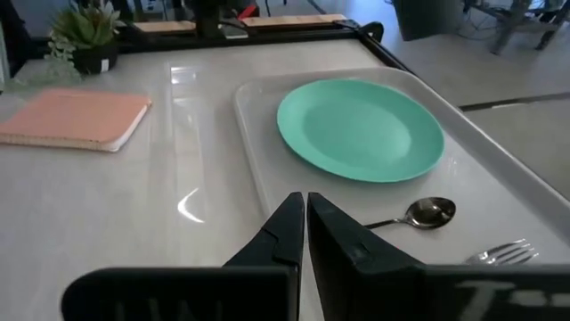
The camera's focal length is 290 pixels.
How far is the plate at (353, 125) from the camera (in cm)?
41.1
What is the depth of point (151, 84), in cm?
51.7
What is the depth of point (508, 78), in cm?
234.8
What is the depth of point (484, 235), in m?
0.321
